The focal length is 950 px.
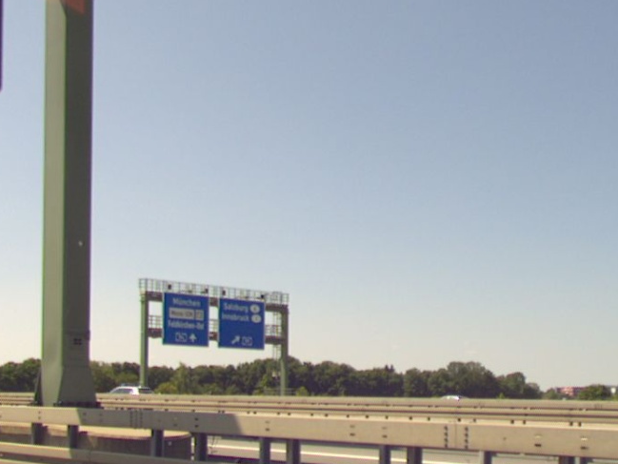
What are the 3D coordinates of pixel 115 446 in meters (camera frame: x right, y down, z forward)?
(-2.16, 2.29, 10.32)

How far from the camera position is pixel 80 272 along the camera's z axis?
40.4 ft

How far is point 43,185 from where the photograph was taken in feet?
41.5

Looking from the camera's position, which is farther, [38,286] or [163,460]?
[38,286]

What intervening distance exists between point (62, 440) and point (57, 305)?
1992 millimetres

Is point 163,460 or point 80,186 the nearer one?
point 163,460

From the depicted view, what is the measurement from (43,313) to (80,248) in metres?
0.96

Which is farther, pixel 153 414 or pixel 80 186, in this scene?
pixel 80 186

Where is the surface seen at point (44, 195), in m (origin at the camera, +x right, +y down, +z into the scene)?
(-3.50, -0.43, 12.69)

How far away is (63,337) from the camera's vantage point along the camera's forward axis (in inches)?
475

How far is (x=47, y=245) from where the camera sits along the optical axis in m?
12.4

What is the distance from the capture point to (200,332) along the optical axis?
79638 mm

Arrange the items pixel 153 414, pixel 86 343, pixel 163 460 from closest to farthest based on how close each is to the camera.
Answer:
pixel 163 460 → pixel 153 414 → pixel 86 343

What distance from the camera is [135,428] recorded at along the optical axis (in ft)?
30.1

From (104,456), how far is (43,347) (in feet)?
11.8

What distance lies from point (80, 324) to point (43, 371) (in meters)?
0.77

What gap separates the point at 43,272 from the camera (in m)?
12.4

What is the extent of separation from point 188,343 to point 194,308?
9.76 ft

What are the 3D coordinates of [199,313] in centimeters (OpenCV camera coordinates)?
(-941, 670, 7988)

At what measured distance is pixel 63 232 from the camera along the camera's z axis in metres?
12.2

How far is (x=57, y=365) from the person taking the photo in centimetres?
1205

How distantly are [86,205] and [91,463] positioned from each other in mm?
4106

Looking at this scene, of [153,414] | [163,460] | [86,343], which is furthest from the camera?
[86,343]
